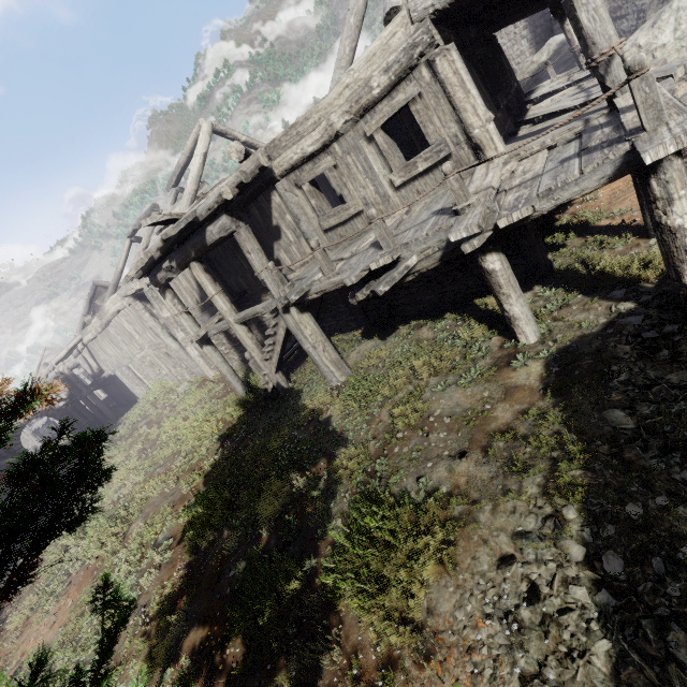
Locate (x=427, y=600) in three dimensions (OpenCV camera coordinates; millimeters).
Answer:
(981, 2992, 3998)

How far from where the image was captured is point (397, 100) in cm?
677

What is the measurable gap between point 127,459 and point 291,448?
10543 millimetres

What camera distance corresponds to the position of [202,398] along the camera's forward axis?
51.7 feet

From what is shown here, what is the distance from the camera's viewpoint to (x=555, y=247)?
802 cm

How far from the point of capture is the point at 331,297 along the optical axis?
10602 mm

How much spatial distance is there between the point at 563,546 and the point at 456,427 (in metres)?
2.28

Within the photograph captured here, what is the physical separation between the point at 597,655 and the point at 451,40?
9.77 m

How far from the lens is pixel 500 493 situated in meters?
4.45

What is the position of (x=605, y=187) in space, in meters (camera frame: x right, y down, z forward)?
(6.75, -4.02, 8.84)

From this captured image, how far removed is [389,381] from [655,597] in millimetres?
5288

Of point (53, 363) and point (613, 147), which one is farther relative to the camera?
point (53, 363)

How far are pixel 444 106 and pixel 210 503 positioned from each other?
9.78 meters

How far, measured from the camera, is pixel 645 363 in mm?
4613

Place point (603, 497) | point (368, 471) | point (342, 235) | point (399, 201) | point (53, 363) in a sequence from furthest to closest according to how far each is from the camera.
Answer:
point (53, 363), point (342, 235), point (399, 201), point (368, 471), point (603, 497)

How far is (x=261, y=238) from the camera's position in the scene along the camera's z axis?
10633 millimetres

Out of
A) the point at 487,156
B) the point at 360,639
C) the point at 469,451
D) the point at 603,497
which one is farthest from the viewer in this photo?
the point at 487,156

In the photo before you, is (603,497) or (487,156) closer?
(603,497)

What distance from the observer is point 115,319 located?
1919 cm

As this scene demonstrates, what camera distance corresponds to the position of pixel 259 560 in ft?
19.9

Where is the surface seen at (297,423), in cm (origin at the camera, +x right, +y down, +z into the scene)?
(-120, 211, 907)

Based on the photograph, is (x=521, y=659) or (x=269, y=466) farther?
(x=269, y=466)

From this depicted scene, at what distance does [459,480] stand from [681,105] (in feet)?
17.1
